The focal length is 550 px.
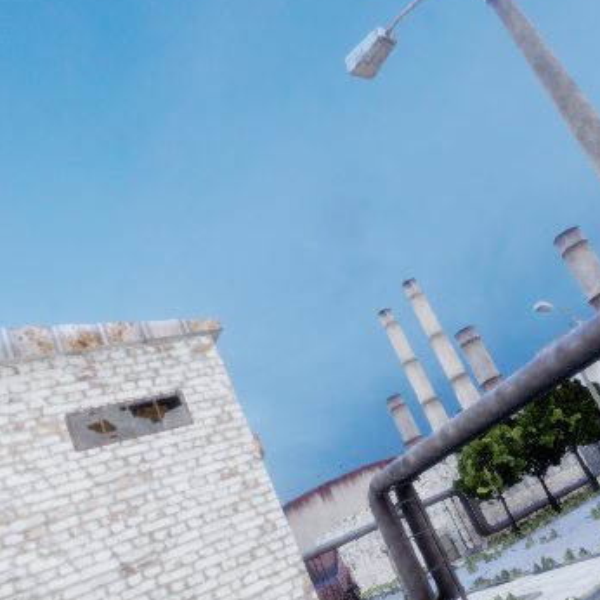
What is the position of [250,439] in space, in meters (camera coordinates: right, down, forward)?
(-1.33, 4.01, 15.50)

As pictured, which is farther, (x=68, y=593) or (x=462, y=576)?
(x=462, y=576)

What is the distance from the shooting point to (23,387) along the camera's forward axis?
14.4 meters

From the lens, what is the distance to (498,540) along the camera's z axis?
1484 inches

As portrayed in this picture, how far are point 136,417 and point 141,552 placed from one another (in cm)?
721

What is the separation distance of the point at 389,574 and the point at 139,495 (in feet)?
148

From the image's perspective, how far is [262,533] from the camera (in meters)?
14.0

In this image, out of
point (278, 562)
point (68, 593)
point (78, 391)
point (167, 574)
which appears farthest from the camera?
point (78, 391)

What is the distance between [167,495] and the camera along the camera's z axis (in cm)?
1387

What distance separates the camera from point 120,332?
51.9ft

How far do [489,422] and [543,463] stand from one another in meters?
32.6

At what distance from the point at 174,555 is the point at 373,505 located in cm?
589

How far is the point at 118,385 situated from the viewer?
15195 millimetres

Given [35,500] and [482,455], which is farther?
[482,455]

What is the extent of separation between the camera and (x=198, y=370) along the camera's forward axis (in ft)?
53.4

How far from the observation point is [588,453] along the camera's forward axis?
53863mm

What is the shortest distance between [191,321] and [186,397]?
234 cm

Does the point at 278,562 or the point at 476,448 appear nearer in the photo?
the point at 278,562

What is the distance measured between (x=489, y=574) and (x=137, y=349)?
65.9 feet

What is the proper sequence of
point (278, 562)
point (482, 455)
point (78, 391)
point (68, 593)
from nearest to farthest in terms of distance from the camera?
point (68, 593) → point (278, 562) → point (78, 391) → point (482, 455)

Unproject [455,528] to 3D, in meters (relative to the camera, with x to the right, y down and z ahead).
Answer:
(12.68, 18.82, 41.85)

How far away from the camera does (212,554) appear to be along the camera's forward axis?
13325 mm

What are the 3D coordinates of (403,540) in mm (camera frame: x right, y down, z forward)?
(3045, 7185, 15324)
